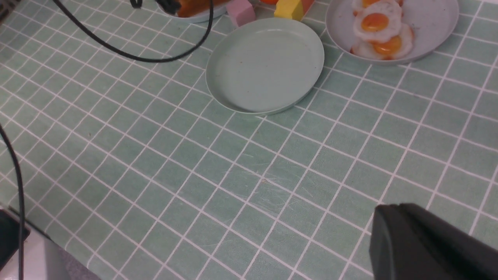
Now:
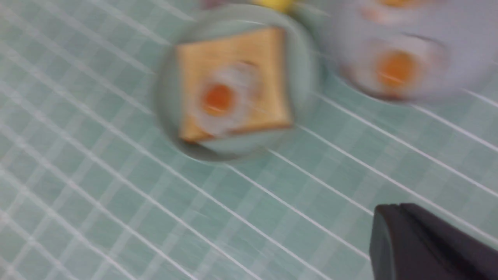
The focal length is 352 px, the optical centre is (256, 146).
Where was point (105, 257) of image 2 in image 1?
[173, 194]
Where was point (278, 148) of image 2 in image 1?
[304, 105]
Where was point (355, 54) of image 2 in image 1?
[355, 38]
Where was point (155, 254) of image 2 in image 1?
[212, 187]
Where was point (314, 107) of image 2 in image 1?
[329, 75]
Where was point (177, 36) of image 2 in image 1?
[226, 44]
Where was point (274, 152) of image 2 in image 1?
[301, 108]
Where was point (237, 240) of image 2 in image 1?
[277, 170]
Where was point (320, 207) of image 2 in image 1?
[340, 140]
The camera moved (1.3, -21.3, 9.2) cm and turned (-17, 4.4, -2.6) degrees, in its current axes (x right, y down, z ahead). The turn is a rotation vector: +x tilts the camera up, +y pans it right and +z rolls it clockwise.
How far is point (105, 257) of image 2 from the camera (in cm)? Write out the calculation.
Same point in image 1: (173, 194)
Lens distortion: small
With the camera's turn undone = (173, 194) rotated by (17, -4.4, 2.6) degrees = (143, 84)
Parallax in y = 84 - 257 = -173 px
Pixels from centre = 84 - 146 = -62 px
Depth = (focal length * move down - pixels from centre * move ahead) / parallax = (352 * (-21.3) - (-62) * 9.2) / (-173) = (-7497.6 - (-570.4)) / (-173) = -6927.2 / (-173) = 40.0 cm
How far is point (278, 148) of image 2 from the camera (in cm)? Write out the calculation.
Same point in image 1: (304, 105)
Lens distortion: small
With the camera's turn undone = (304, 105) rotated by (17, -4.4, 2.6) degrees = (284, -5)
Parallax in y = -5 - 148 = -153 px
Pixels from centre = -5 - 146 = -151 px
Depth = (focal length * move down - pixels from centre * move ahead) / parallax = (352 * (-21.3) - (-151) * 9.2) / (-153) = (-7497.6 - (-1389.2)) / (-153) = -6108.4 / (-153) = 39.9 cm
